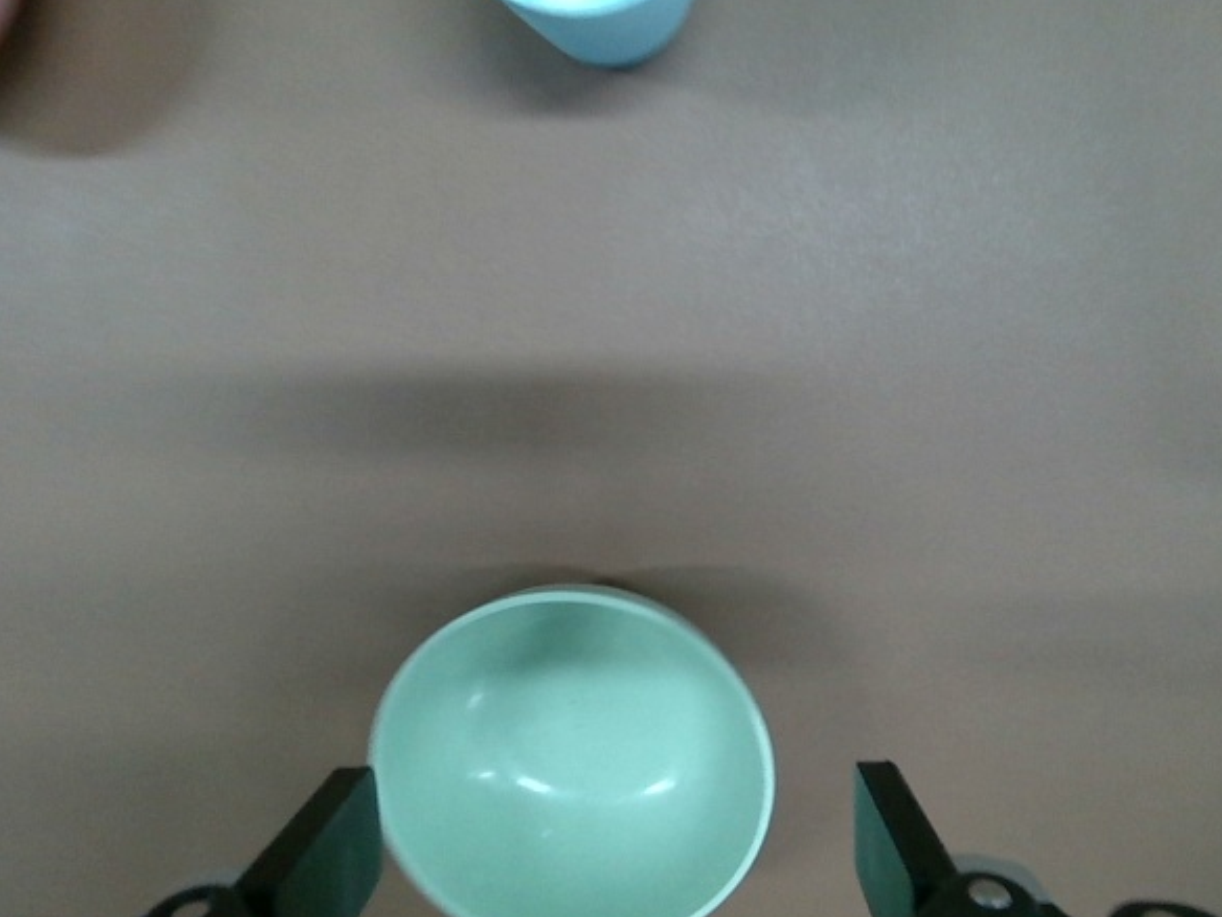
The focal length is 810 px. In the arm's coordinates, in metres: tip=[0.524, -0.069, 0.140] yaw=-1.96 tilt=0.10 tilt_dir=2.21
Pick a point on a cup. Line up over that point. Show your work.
Cup: at (595, 15)
Spot straight below the gripper: (659, 564)
Offset right in the picture: about -0.010 m
Offset up in the picture: about 0.166 m
Picture right, in the arm's axes = (cos(yaw), sin(yaw)) = (cos(-1.96), sin(-1.96)) = (-0.379, -0.925)
Picture up, in the arm's axes = (-sin(yaw), cos(yaw)) = (0.925, -0.379)
Move = offset right * picture right + offset up * picture up = -0.010 * (-0.379, -0.925) + 0.166 * (0.925, -0.379) = (0.157, -0.054) m
Target = tip + move = (0.524, -0.069) + (0.157, -0.054) = (0.681, -0.123) m
Distance to move = sqrt(0.157^2 + (-0.054)^2) = 0.166 m
Lined up before the move (within 0.02 m)? 0.166 >= 0.02, so no
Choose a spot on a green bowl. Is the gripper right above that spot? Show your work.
Green bowl: at (568, 767)
Spot straight below the gripper: (659, 564)
Offset right in the picture: about -0.037 m
Offset up in the picture: about -0.082 m
Picture right, in the arm's axes = (cos(yaw), sin(yaw)) = (cos(-1.96), sin(-1.96)) = (-0.379, -0.925)
Picture up, in the arm's axes = (-sin(yaw), cos(yaw)) = (0.925, -0.379)
Move = offset right * picture right + offset up * picture up = -0.037 * (-0.379, -0.925) + (-0.082) * (0.925, -0.379) = (-0.062, 0.065) m
Target = tip + move = (0.524, -0.069) + (-0.062, 0.065) = (0.462, -0.004) m
Distance to move = sqrt((-0.062)^2 + 0.065^2) = 0.090 m
Lined up (within 0.02 m)? 0.090 >= 0.02, so no
